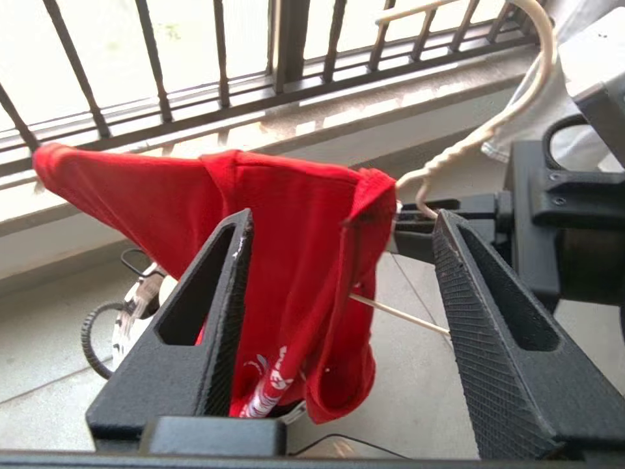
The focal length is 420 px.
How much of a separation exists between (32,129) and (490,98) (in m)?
1.187

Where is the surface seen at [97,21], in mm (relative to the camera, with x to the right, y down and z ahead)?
(-370, -367, 723)

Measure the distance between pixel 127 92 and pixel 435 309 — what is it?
90.3 centimetres

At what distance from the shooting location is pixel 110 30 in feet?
2.449

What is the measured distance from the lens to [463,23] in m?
1.111

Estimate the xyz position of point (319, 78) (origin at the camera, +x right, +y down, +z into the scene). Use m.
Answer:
(0.018, -0.378, 1.029)

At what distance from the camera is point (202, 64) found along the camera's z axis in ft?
2.965

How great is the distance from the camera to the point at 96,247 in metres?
1.007

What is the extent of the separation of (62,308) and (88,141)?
42.2 cm

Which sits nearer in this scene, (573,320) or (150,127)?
(150,127)

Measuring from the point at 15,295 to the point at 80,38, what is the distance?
63.7 centimetres

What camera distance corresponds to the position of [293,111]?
1.039 m

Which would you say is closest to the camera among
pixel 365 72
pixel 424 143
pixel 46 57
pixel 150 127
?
pixel 46 57

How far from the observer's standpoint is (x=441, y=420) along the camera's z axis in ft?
3.208

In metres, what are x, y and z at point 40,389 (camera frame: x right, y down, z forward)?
(-0.598, 0.340, 0.907)

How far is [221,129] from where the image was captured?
3.213ft

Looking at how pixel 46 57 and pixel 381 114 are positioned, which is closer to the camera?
pixel 46 57

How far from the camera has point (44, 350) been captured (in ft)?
3.105

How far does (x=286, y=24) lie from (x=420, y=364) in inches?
32.65

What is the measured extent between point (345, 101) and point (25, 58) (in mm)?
685

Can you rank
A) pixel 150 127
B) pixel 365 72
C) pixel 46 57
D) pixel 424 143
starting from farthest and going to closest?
pixel 424 143, pixel 365 72, pixel 150 127, pixel 46 57

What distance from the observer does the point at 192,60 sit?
2.908 ft
